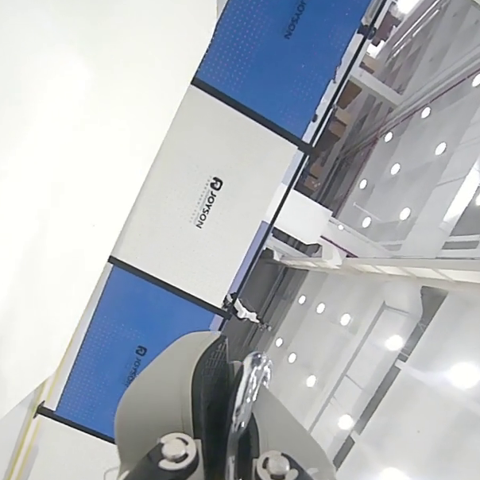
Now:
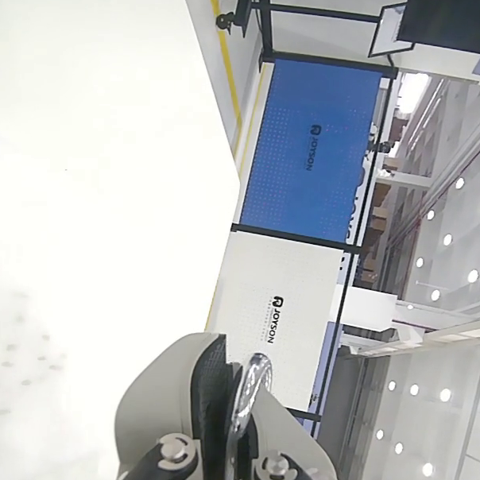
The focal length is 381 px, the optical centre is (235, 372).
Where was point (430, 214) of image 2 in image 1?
[388, 135]
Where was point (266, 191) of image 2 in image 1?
[233, 46]
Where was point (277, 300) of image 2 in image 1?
[216, 181]
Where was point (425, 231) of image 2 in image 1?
[378, 152]
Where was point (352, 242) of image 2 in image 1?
[308, 141]
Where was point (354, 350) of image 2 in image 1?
[277, 256]
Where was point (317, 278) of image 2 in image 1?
[263, 170]
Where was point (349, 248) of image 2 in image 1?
[303, 146]
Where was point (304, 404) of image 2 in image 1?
[219, 299]
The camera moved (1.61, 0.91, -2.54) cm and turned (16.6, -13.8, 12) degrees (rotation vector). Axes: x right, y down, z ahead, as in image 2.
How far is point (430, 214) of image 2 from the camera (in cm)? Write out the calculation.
Same point in image 1: (388, 135)
Lens distortion: too large to triangulate
Depth ≈ 765.4 cm
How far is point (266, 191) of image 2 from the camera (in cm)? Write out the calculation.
Same point in image 1: (233, 46)
Lens distortion: too large to triangulate
Depth ≈ 324.6 cm
